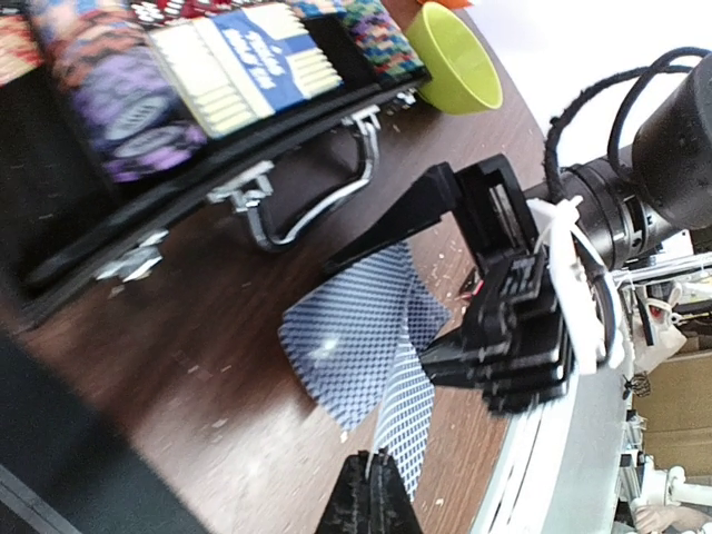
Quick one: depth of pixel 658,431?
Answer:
About 1.633 m
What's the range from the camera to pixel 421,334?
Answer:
About 0.210 m
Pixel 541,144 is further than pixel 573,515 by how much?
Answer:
About 0.153 m
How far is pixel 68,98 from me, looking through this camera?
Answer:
About 0.097 m
